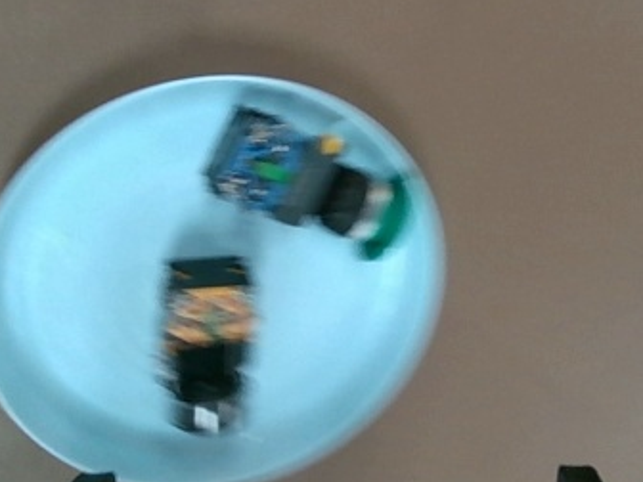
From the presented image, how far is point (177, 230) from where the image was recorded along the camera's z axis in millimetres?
310

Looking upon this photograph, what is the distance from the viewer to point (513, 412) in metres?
0.404

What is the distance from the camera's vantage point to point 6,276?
11.57 inches

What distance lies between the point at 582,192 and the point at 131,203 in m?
0.214

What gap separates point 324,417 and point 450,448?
0.084m

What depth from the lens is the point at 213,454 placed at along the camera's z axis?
35.1cm

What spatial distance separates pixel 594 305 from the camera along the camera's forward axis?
0.391 metres

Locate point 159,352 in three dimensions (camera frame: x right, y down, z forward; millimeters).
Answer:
(-69, 48, 330)

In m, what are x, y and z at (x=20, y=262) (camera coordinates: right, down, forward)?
(-0.114, 0.008, 0.295)

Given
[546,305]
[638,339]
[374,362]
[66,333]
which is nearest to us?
[66,333]

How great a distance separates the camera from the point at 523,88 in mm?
329

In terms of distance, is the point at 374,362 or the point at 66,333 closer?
the point at 66,333

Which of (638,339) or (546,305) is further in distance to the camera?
(638,339)

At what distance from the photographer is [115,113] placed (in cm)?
27.7

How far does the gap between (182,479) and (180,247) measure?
0.354 ft

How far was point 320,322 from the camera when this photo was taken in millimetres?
347

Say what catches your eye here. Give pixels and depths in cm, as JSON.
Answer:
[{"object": "pale blue plate", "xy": [77, 291], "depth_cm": 30.8}, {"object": "orange switch", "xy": [205, 345], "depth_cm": 30.0}]

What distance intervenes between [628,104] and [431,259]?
0.127m
